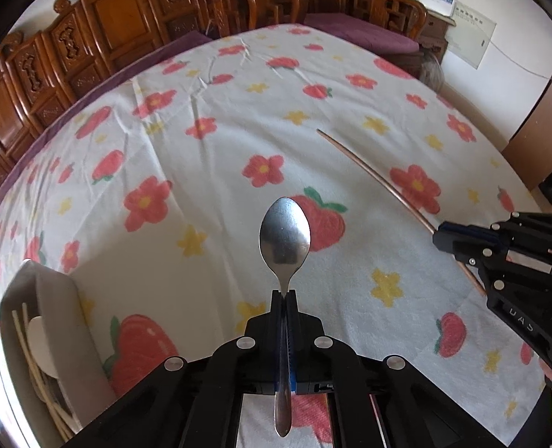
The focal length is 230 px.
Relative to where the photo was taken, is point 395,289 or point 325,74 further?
point 325,74

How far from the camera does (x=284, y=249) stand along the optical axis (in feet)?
0.431

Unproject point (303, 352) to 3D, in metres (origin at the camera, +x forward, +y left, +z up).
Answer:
(0.072, -0.009, -0.045)

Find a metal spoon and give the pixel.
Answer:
(285, 236)

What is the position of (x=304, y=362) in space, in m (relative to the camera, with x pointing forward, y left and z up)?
(0.068, -0.009, -0.047)

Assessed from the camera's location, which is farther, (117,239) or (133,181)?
(133,181)

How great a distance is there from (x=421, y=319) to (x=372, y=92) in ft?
0.878

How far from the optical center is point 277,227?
132 mm

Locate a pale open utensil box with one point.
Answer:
[59, 303]

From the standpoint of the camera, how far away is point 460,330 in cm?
12.2

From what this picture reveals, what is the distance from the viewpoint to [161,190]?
0.189m

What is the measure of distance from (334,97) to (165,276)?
25.7 centimetres

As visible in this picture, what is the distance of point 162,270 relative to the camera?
157mm

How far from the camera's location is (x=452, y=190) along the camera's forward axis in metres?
0.178

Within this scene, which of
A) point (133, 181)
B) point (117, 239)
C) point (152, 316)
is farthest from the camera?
point (133, 181)

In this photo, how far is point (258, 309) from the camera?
0.142 m

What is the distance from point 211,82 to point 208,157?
0.508 feet

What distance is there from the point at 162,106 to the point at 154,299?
249mm

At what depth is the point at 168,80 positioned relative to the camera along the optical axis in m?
0.292
